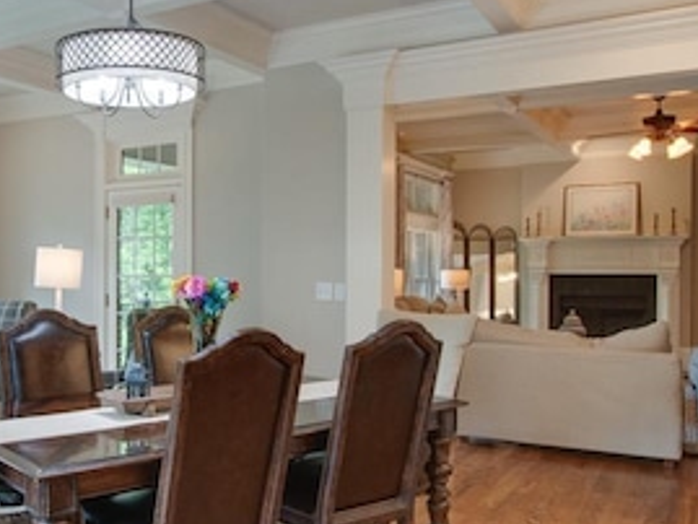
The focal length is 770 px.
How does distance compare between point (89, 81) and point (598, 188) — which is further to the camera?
point (598, 188)

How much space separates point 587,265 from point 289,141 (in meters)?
5.47

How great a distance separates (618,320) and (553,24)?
5885 mm

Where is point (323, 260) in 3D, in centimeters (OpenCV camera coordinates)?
(-21, -1, 540)

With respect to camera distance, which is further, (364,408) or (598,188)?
(598,188)

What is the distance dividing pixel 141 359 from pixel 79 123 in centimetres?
366

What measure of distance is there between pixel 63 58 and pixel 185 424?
1.60m

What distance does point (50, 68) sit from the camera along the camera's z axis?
5.65m

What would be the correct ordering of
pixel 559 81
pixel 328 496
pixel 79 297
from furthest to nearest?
pixel 79 297 > pixel 559 81 > pixel 328 496

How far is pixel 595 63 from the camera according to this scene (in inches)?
186

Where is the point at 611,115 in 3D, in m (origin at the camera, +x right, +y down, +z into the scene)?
(2.45, -1.42, 8.08)

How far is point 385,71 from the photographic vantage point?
16.9 ft

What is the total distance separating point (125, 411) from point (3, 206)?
4904 mm

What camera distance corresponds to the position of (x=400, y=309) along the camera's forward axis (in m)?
5.74

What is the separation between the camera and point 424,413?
9.63 feet

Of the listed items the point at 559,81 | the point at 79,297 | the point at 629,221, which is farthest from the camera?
the point at 629,221

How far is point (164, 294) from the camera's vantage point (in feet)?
20.4

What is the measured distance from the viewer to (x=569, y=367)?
5.31m

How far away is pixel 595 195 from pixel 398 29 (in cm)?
541

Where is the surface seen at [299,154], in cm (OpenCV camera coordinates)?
(-38, -76, 546)

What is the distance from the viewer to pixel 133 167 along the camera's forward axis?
20.8ft

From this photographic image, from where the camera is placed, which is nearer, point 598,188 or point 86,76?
point 86,76

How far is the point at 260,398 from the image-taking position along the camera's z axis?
89.6 inches
